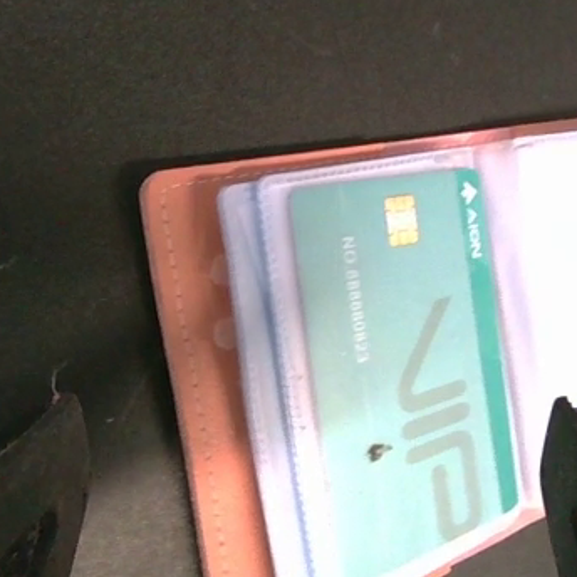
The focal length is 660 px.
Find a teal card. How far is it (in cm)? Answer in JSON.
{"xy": [398, 291], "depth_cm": 14.7}
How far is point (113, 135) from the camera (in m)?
0.13
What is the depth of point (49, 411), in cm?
8.8
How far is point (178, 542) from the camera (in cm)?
13.1
